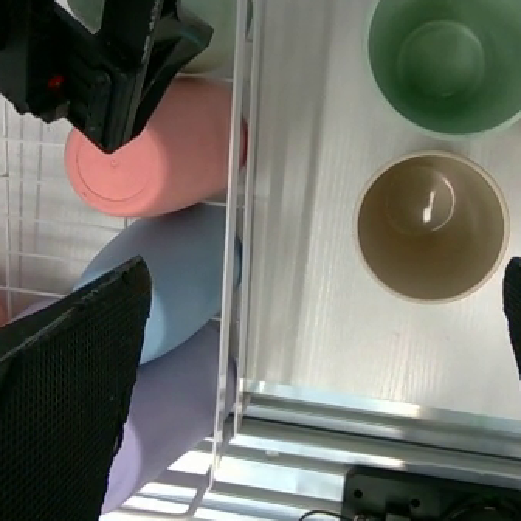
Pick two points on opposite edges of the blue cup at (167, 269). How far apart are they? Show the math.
Actual span ~ 6.7 cm
Endpoints: (130, 225), (209, 318)
Span in the image = sqrt((209 - 130)**2 + (318 - 225)**2) = 122 px
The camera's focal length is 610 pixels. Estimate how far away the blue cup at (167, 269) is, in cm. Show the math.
Depth = focal length * actual span / span in the image = 610 * 6.7 / 122 = 33.5 cm
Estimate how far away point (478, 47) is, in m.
0.39
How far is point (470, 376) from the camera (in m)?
0.42
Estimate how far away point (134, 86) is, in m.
0.23
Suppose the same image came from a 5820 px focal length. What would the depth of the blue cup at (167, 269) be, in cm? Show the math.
Depth = focal length * actual span / span in the image = 5820 * 6.7 / 122 = 319.6 cm
